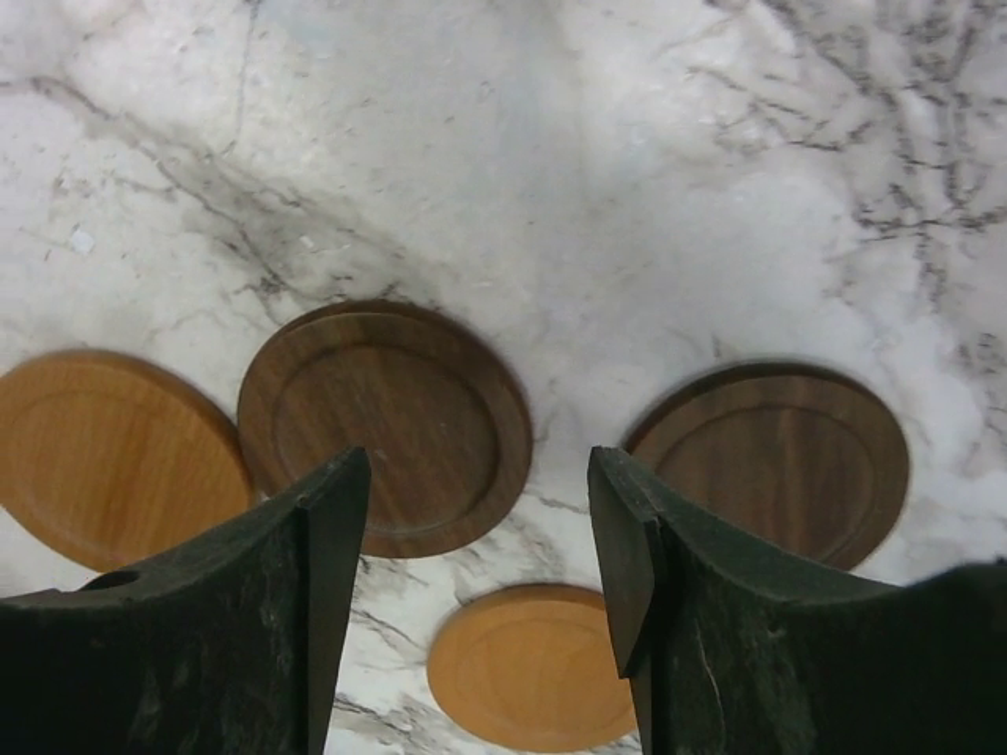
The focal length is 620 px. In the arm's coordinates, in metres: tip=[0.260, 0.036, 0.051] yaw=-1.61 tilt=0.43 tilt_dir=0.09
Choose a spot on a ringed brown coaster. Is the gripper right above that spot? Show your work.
Ringed brown coaster: at (386, 378)
Going straight down, the gripper lands at: (487, 395)
Gap right in the image ≈ -0.028 m
Gap up in the image ≈ 0.005 m
Image right, in the arm's axes = (cos(yaw), sin(yaw)) = (cos(-1.61), sin(-1.61)) = (-0.039, -0.999)
Image up, in the arm's axes = (-sin(yaw), cos(yaw)) = (0.999, -0.039)
Move = gap right × image right + gap up × image up = -0.028 × (-0.039, -0.999) + 0.005 × (0.999, -0.039) = (0.006, 0.028) m
New position = tip + move = (0.260, 0.036) + (0.006, 0.028) = (0.266, 0.064) m
Length of the move = √(0.006² + 0.028²) = 0.029 m
Lined up (within 0.02 m)? 0.029 ≥ 0.02, so no
